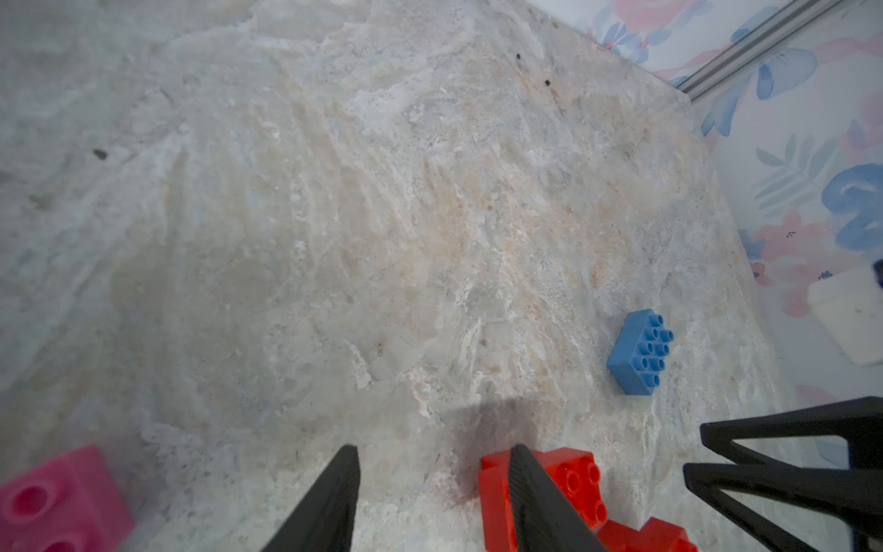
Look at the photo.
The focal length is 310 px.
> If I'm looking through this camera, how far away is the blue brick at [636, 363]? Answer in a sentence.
Looking through the camera, the blue brick at [636, 363] is about 23.5 centimeters away.
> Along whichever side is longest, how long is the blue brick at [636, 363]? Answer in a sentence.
In real life, the blue brick at [636, 363] is about 6.8 centimeters long.
